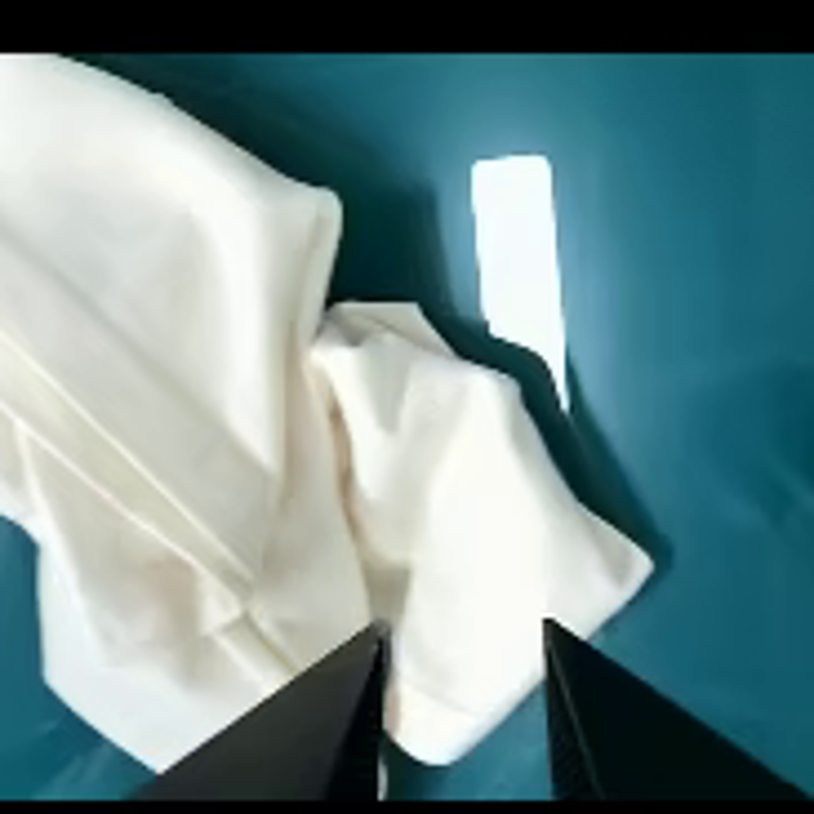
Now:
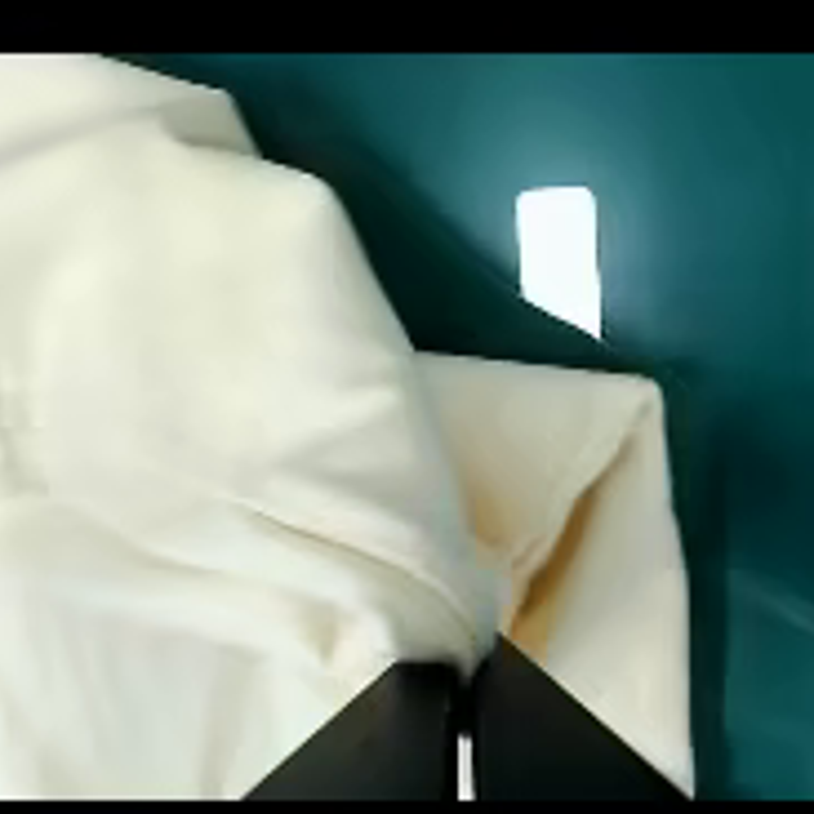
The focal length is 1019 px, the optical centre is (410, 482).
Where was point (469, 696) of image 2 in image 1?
on the gripper
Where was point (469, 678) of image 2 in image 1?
on the gripper
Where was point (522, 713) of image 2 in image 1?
on the gripper
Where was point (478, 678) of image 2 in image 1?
on the gripper
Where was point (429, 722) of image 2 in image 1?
on the gripper
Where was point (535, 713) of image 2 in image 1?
on the gripper
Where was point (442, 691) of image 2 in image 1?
on the gripper
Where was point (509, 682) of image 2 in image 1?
on the gripper
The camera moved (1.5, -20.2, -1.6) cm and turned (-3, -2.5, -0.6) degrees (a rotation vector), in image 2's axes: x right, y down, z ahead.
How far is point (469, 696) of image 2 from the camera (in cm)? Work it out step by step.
Same point in image 1: it moves with the camera, so can't triangulate
Depth ≈ 13.8 cm
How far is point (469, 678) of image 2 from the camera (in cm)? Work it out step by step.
Same point in image 1: it moves with the camera, so can't triangulate
Depth ≈ 14.0 cm
